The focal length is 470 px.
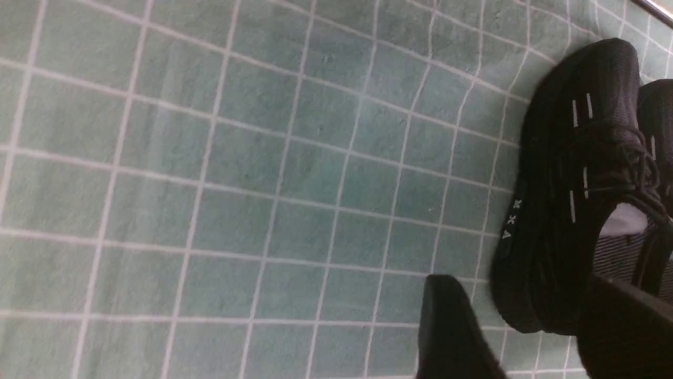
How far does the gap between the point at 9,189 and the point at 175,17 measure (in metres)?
0.132

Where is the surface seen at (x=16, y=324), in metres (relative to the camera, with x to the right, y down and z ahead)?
(-0.171, 0.068, 0.251)

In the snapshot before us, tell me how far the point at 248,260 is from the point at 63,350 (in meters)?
0.113

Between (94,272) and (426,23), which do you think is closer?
(94,272)

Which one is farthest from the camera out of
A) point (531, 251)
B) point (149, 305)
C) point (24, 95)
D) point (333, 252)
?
point (531, 251)

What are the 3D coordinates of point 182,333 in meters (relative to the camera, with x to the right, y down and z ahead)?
(-0.097, 0.085, 0.293)

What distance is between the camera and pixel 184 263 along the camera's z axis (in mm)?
292

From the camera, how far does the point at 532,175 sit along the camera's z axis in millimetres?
408

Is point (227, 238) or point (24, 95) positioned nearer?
point (24, 95)

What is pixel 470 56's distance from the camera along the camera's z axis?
1.298ft

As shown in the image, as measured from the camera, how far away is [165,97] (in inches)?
11.13

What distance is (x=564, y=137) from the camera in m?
0.394

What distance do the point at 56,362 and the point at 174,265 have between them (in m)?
0.079

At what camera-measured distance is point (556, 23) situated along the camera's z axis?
17.15 inches

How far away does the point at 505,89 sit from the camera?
16.44 inches

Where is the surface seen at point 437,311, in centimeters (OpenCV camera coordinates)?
(2.0, 2.4, 9.7)

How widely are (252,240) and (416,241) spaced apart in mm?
136

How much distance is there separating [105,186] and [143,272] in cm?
5.4

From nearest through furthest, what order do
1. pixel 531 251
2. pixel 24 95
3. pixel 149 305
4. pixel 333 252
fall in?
pixel 24 95 < pixel 149 305 < pixel 333 252 < pixel 531 251

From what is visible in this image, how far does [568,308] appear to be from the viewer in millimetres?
378

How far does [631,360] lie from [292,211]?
0.246 m

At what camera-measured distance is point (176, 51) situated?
0.936ft
